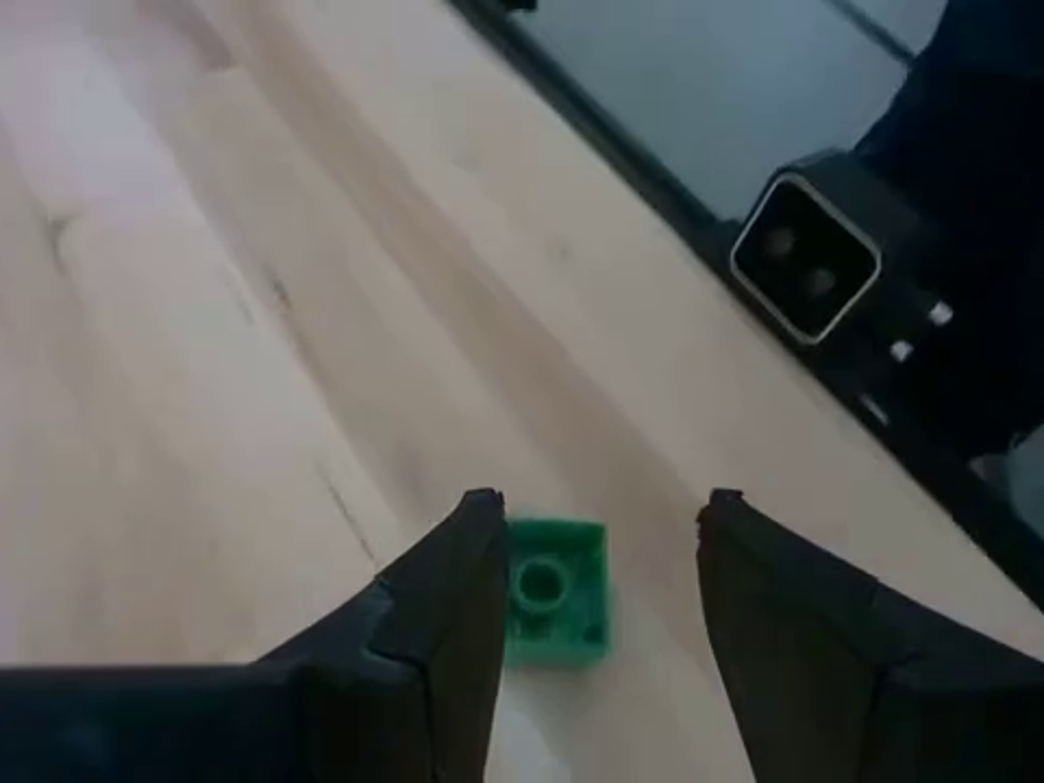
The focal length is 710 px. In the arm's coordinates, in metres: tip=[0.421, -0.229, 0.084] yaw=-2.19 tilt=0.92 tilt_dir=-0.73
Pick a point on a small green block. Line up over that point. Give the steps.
Small green block: pixel (553, 588)
Spot straight below the gripper: (546, 631)
Gap right in the image ≈ 0.002 m
Gap up in the image ≈ 0.010 m
Image right, in the arm's axes = (cos(yaw), sin(yaw)) = (cos(-2.19), sin(-2.19)) = (-0.580, -0.814)
Image up, in the arm's axes = (-sin(yaw), cos(yaw)) = (0.814, -0.580)
Move = gap right · image right + gap up · image up = 0.002 · (-0.580, -0.814) + 0.010 · (0.814, -0.580) = (0.007, -0.007) m
New position = tip + move = (0.421, -0.229) + (0.007, -0.007) = (0.428, -0.236) m
Length of the move = √(0.007² + (-0.007)²) = 0.010 m
Lined up before moving (within 0.02 m)? 0.010 < 0.02, so yes
